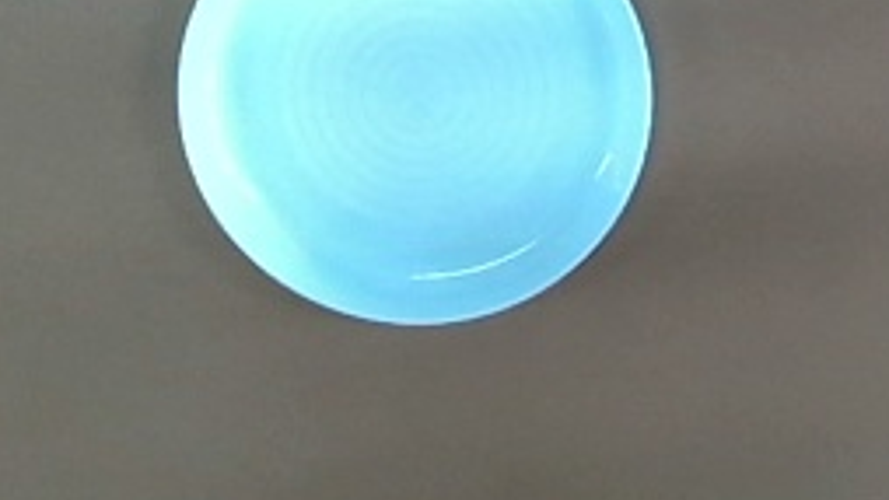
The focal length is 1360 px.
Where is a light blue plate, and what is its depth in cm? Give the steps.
Location: (411, 47)
Opposite edges: (180, 96), (649, 96)
Size in the image = 649 - 180 = 469 px
True size: about 18.4 cm
Distance = focal length * true size / size in the image = 1360 * 18.4 / 469 = 53.4 cm
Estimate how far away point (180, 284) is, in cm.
56.0
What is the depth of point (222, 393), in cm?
57.1
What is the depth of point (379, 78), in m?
0.545
